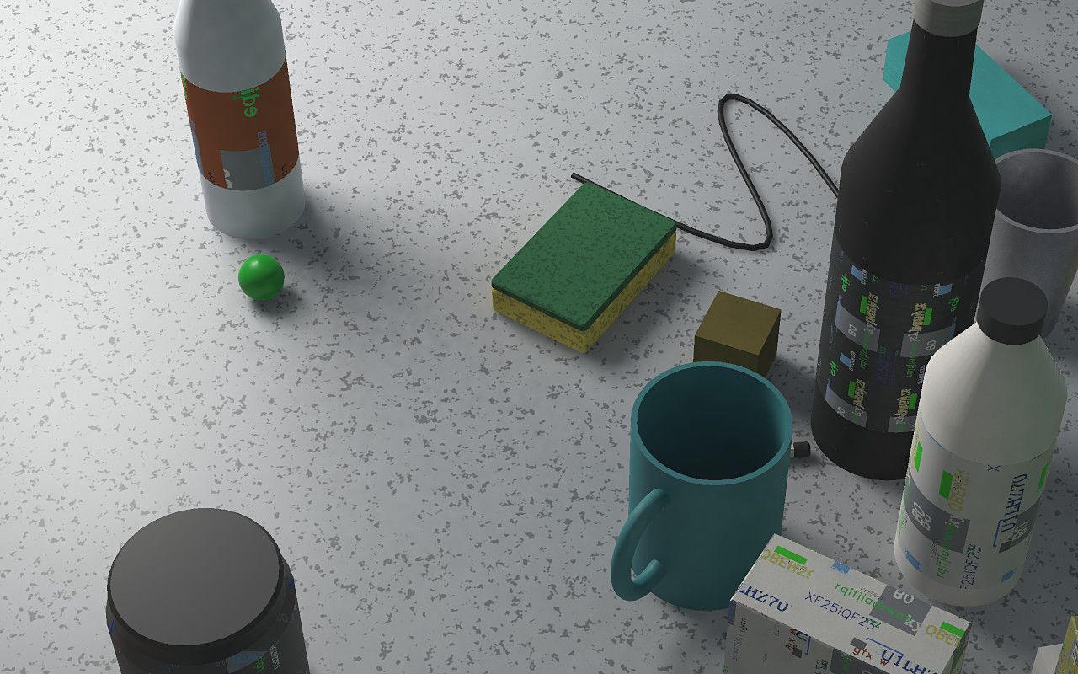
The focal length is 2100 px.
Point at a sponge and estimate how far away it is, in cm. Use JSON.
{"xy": [584, 266], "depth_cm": 119.6}
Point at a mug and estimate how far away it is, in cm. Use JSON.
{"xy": [696, 515], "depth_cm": 100.8}
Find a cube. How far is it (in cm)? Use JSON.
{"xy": [739, 334], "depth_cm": 114.3}
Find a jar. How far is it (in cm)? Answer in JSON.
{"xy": [204, 599], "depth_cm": 95.3}
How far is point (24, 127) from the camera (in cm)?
132.1
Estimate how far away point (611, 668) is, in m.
1.04
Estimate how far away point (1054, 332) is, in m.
1.19
